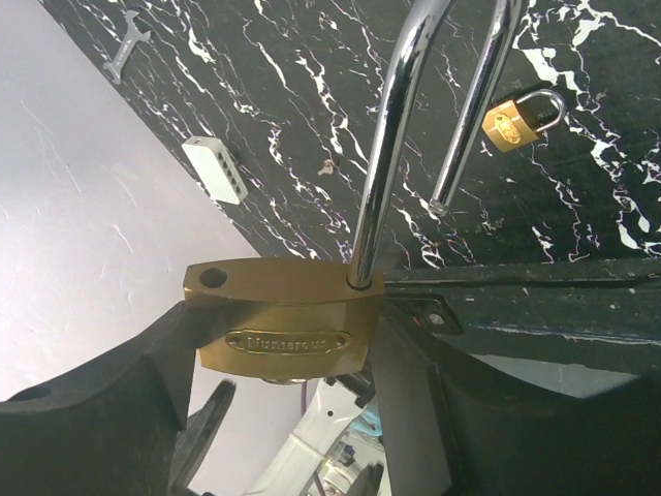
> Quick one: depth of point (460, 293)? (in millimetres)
555
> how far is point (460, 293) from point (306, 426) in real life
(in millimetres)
246
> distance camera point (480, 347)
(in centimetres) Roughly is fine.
60
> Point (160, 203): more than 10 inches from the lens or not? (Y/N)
Y.
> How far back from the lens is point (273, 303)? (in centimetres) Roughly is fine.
12
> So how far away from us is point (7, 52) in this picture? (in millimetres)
647
